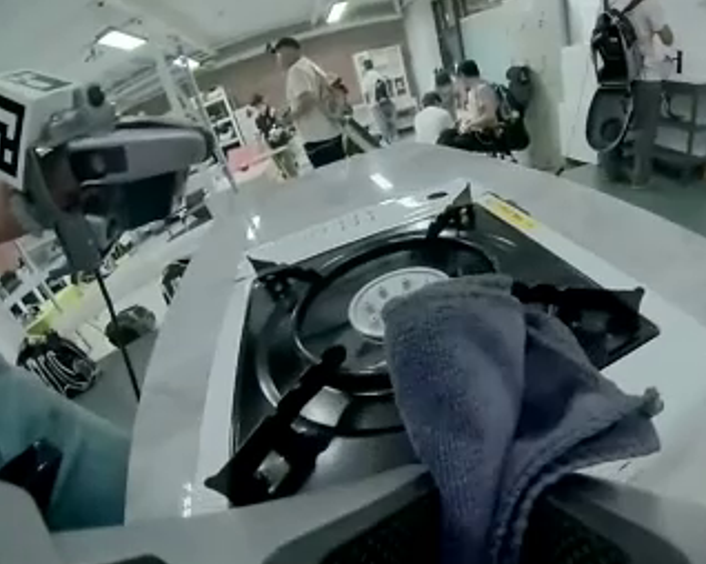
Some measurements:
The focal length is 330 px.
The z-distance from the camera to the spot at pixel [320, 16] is five hundred twenty-two centimetres.
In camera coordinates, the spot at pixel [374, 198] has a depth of sixty-six centimetres.
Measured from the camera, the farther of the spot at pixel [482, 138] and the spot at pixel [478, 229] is the spot at pixel [482, 138].
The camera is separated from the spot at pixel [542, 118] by two hundred sixty-eight centimetres.
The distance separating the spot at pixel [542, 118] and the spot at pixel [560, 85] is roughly forty-three centimetres.
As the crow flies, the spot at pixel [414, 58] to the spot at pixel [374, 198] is six hundred twenty-nine centimetres.
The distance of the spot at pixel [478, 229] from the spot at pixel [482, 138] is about three hundred nineteen centimetres.
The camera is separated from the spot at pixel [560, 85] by two hundred twenty-eight centimetres.
